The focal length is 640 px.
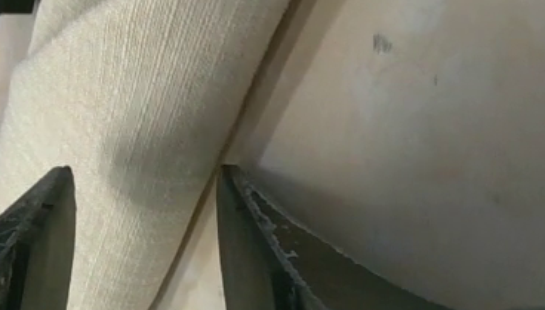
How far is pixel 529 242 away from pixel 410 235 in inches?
0.82

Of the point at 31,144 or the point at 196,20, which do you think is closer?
the point at 196,20

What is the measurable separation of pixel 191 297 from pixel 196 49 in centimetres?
7.3

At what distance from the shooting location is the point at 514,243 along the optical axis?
0.099 m

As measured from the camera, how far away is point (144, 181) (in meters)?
0.149

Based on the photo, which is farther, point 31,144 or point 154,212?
point 31,144

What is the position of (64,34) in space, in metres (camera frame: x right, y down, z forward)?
(-0.051, -0.029, 0.149)

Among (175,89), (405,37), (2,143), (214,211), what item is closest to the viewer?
(405,37)

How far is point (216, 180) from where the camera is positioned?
0.159 m

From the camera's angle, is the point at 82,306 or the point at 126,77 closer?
the point at 126,77

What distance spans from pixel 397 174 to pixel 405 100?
0.013 metres

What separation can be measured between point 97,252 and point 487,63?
107 mm

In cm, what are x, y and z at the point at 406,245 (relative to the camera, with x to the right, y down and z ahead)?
(2.2, 1.5, 11.5)

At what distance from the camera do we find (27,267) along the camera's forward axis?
0.290 feet

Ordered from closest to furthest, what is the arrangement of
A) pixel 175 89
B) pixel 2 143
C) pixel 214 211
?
pixel 175 89 < pixel 214 211 < pixel 2 143

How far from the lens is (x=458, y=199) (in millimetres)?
106

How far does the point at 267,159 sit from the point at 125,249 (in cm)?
4.6

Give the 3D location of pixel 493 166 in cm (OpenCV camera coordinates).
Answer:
(3.2, 0.1, 10.1)

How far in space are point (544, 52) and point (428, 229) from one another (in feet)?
0.110

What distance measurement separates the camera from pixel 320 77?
12.8 cm

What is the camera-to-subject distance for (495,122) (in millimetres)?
100

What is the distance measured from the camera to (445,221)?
108 millimetres

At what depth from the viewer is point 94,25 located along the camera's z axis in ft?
0.455
